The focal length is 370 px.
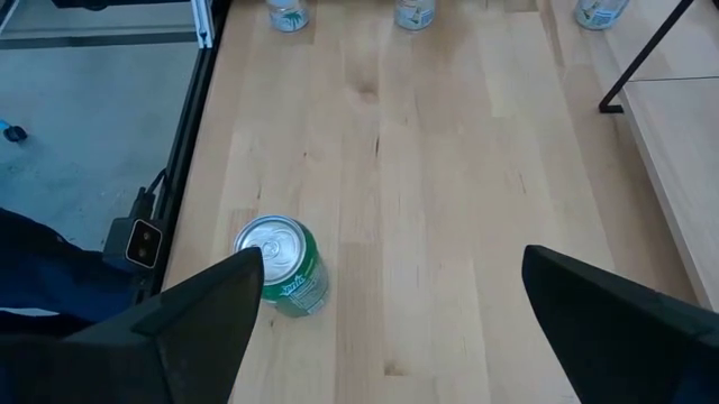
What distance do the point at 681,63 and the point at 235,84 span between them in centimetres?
59.4

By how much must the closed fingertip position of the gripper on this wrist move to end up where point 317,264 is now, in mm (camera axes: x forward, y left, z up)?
(177, 44, -30)

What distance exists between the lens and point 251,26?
21.92 inches

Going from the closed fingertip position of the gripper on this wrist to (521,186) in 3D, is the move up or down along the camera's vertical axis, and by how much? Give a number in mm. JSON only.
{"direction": "up", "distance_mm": 36}

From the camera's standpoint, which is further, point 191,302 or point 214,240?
point 214,240

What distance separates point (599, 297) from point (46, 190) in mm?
1861

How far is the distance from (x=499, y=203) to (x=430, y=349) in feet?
0.57

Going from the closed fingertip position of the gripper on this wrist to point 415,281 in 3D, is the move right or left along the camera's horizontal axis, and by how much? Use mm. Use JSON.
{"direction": "right", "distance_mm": 46}

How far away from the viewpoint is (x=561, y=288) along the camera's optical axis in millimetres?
89

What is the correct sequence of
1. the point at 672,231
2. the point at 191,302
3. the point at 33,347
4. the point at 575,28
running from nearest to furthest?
the point at 33,347 → the point at 191,302 → the point at 672,231 → the point at 575,28

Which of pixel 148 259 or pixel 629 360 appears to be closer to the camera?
pixel 629 360

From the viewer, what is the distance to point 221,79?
20.20 inches

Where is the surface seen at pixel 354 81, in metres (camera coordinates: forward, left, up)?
(0.494, 0.007, 0.166)

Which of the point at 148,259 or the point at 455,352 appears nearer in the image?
the point at 455,352

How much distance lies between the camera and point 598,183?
0.41 m

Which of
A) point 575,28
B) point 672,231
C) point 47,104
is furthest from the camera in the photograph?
point 47,104

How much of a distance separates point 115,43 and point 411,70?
1913mm

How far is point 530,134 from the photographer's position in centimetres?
43.9

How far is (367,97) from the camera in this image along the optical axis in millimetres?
480

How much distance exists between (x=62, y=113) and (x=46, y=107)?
10.0 centimetres

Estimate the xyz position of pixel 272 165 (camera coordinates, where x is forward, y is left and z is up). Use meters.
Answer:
(0.444, 0.107, 0.045)

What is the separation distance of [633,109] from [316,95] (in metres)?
0.37

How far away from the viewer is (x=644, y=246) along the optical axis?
14.59 inches

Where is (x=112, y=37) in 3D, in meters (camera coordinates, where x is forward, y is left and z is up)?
(1.802, 1.238, 0.829)

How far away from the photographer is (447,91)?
0.48m

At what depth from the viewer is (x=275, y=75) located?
508mm

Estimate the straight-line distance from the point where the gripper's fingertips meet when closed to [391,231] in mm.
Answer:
289
